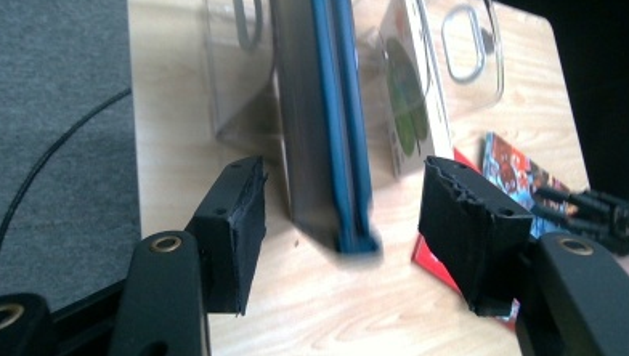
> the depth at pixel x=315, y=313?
roughly 35.0 cm
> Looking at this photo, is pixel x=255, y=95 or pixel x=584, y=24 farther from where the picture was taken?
pixel x=584, y=24
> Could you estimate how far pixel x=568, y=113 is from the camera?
roughly 70.6 cm
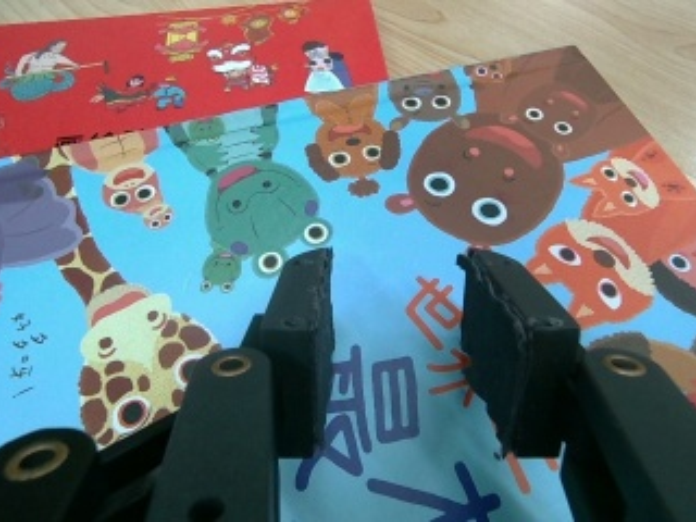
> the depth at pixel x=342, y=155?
roughly 14.0 cm
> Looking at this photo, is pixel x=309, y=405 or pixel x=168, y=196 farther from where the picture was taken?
pixel x=168, y=196
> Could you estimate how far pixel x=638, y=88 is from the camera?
roughly 18.3 cm
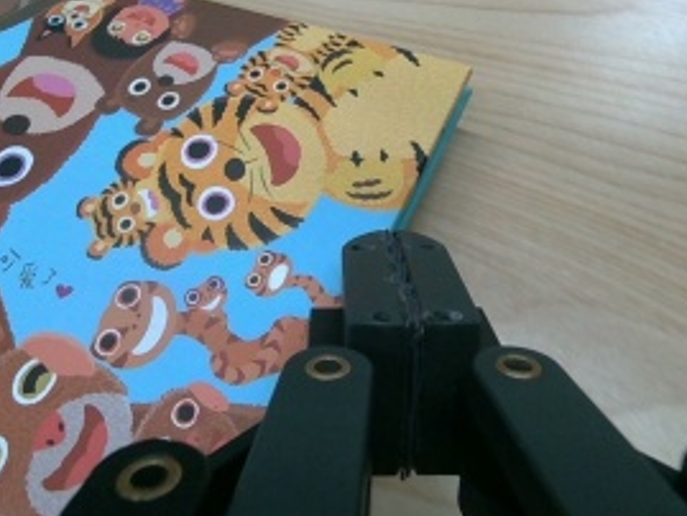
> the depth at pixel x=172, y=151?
roughly 12.8 cm
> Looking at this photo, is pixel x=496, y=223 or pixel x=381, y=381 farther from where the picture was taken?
pixel x=496, y=223
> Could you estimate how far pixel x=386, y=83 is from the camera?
roughly 13.1 cm
